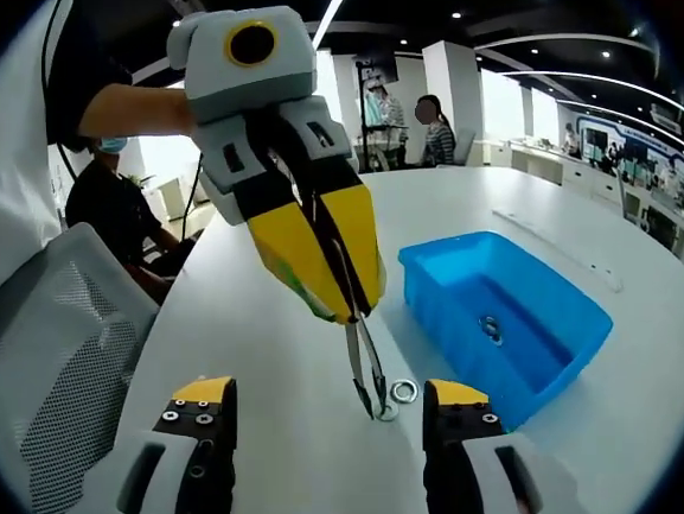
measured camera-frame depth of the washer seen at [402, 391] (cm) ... 14.9
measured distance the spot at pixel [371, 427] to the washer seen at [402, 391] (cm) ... 3.4
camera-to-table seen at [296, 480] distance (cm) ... 9.8
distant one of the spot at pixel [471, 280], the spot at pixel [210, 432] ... spot at pixel [471, 280]
